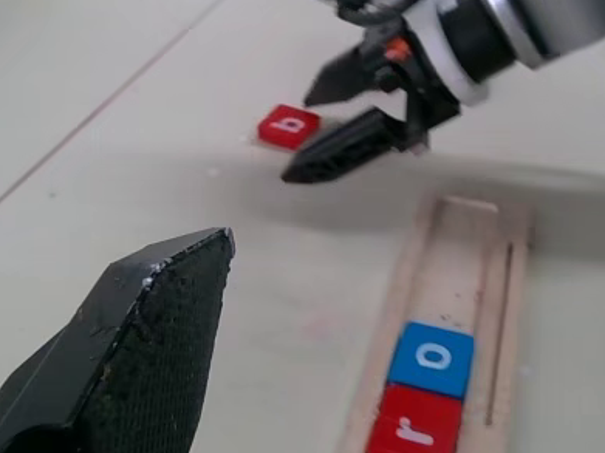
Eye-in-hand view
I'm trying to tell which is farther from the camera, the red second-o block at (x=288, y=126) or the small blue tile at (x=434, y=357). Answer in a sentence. Out of the red second-o block at (x=288, y=126) and the small blue tile at (x=434, y=357), the one further from the camera is the red second-o block.
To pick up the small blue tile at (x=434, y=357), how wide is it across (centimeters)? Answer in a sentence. The true width of the small blue tile at (x=434, y=357) is 3.2cm.
